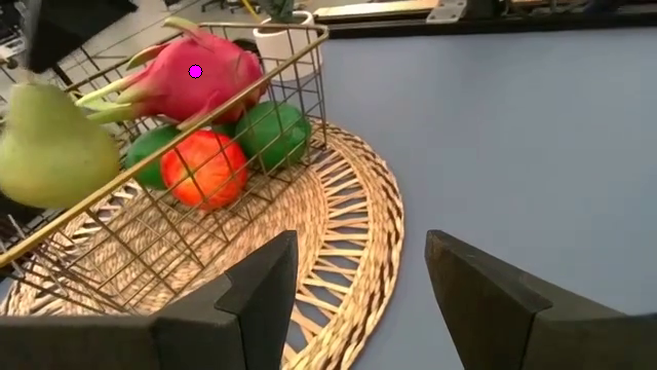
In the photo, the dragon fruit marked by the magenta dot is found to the left of the gripper.
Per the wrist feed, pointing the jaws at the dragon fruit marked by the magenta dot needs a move up.
